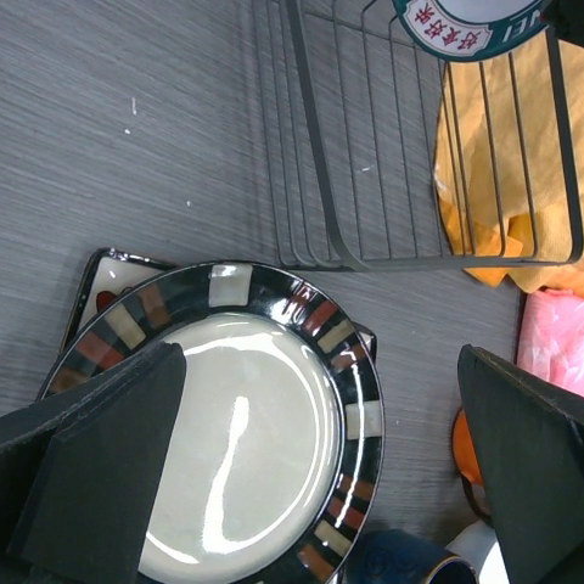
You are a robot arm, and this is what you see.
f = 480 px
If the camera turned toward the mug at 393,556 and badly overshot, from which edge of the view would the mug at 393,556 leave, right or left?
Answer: Left.
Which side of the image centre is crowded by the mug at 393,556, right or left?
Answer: Right.
